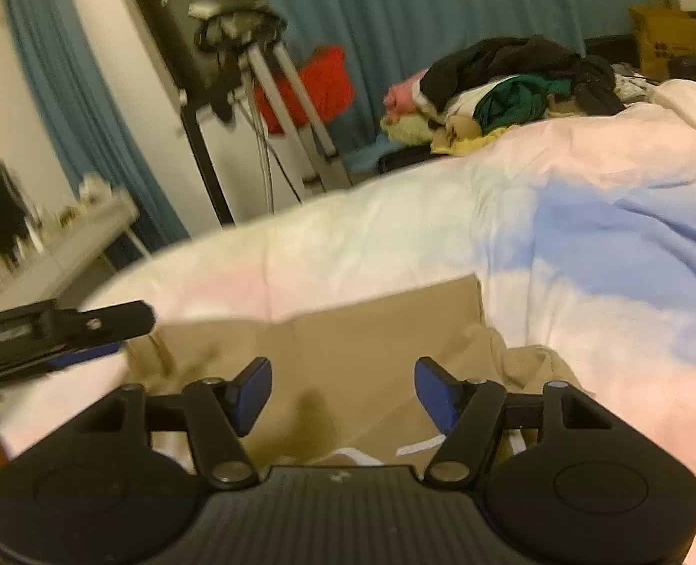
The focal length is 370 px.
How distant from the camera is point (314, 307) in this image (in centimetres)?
31.7

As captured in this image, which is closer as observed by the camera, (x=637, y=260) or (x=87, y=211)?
(x=637, y=260)

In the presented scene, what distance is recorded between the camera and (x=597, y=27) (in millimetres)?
958

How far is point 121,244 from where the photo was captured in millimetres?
1742

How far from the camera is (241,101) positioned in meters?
1.40

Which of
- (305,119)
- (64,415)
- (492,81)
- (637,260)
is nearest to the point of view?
(637,260)

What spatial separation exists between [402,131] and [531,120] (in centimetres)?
41.4

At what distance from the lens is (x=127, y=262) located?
1.82 meters

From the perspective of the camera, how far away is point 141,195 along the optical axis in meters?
1.63

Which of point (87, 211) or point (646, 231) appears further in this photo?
point (87, 211)

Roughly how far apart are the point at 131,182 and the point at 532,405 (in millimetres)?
1955

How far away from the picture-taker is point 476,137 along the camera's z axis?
90.6 centimetres

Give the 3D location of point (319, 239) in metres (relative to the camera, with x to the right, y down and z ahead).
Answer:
(-0.031, -0.048, 0.405)

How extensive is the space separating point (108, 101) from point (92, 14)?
0.52 meters

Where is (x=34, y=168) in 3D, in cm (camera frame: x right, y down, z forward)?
(-163.0, -59.0, 134.7)

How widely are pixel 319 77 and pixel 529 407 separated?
42.47 inches

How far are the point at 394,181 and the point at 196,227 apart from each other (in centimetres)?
163.0

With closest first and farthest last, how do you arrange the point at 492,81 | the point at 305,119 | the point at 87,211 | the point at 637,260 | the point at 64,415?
the point at 637,260 → the point at 64,415 → the point at 492,81 → the point at 305,119 → the point at 87,211

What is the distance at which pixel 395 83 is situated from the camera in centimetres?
124.3

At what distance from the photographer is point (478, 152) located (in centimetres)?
42.2

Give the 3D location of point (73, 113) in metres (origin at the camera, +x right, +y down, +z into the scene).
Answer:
(-1.415, -0.872, 1.373)

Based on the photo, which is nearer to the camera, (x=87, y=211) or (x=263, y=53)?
(x=263, y=53)

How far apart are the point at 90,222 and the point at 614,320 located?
1.67m
